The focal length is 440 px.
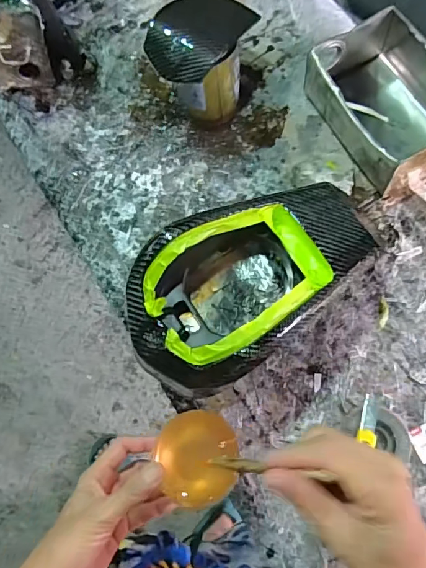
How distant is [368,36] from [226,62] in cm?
24.1

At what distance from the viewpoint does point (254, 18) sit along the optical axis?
26.54 inches

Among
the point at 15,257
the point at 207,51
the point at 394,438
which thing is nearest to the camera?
the point at 394,438

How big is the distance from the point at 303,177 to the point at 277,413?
352mm

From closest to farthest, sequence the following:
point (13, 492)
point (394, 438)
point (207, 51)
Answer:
point (394, 438)
point (207, 51)
point (13, 492)

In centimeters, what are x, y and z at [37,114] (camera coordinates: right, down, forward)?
(-31.0, -30.0, 76.9)

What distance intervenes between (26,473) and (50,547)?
111.2 cm

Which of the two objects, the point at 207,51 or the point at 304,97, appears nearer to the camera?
the point at 207,51

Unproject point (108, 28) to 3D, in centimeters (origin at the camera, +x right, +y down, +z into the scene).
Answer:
(-19.9, -48.5, 82.6)

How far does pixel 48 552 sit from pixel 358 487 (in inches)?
9.57

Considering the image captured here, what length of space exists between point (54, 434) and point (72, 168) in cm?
88.3

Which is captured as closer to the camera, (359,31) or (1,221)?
(359,31)

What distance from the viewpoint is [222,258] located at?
50.6cm

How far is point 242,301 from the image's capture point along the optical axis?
19.55 inches

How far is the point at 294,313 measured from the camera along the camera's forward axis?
1.401 ft

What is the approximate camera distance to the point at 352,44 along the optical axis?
697 millimetres

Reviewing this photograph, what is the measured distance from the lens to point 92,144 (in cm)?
74.8

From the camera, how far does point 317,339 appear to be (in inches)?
24.99

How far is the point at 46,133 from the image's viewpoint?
758 millimetres

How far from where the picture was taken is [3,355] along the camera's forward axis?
1.371 metres

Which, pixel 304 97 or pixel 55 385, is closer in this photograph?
pixel 304 97

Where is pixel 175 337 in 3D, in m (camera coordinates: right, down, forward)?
(-0.038, 0.053, 0.435)

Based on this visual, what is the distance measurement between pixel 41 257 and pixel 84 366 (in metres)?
0.397
